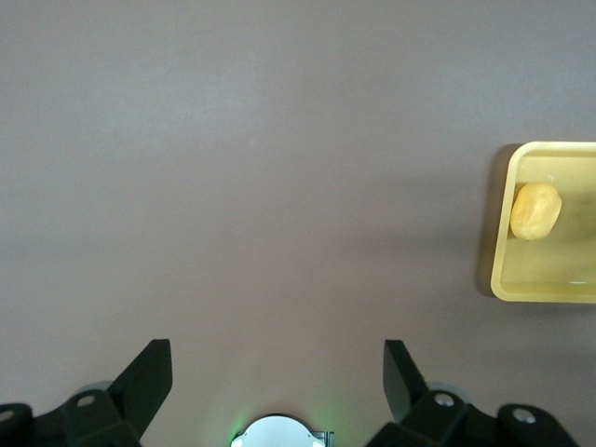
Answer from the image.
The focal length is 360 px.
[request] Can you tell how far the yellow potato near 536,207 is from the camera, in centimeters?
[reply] 53.3 cm
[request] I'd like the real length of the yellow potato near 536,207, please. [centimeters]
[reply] 8.9 cm
